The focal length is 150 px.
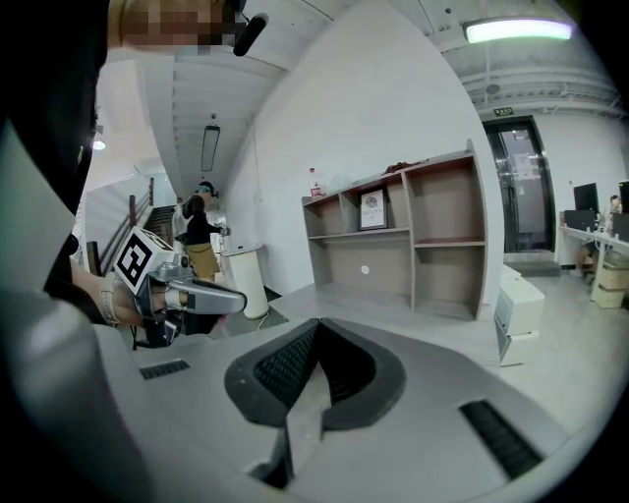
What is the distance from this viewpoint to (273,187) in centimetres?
151.8

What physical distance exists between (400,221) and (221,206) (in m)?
4.763

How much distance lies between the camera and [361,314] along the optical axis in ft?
1.994

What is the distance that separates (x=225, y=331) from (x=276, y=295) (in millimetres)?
847

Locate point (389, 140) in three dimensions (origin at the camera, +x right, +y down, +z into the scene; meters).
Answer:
(0.356, -0.520, 0.592)

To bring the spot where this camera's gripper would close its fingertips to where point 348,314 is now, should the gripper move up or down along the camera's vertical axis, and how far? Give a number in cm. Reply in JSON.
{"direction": "down", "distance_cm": 25.0}

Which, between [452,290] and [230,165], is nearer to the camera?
[452,290]

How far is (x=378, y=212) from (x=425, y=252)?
0.287 meters

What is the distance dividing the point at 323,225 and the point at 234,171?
281.3 cm

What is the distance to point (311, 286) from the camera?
41.79 inches

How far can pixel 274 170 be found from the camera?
1.456m

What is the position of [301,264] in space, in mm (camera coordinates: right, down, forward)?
(-145, 164, 1390)

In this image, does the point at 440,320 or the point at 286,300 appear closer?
the point at 440,320

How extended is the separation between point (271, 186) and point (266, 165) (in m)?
0.293

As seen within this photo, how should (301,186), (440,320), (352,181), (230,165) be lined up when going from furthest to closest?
(230,165) → (301,186) → (352,181) → (440,320)

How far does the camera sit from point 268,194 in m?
1.627

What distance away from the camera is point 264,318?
4.996 ft

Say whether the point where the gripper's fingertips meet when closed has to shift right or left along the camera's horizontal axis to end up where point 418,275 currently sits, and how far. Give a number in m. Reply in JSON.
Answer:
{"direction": "right", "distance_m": 0.440}

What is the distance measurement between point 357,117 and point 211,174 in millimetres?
3775

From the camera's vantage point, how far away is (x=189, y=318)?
0.523 feet

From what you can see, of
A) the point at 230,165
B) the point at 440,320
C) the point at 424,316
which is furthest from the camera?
the point at 230,165

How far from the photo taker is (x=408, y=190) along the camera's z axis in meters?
0.495

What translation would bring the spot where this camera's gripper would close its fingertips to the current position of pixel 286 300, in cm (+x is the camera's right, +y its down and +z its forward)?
(-18.1, 27.6, 78.3)

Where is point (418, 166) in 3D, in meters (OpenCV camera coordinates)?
(0.366, -0.292, 0.437)

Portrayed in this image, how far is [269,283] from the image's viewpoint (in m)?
2.109

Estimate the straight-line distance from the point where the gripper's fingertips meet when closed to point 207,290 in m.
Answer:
0.145

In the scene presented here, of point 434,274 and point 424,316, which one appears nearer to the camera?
point 424,316
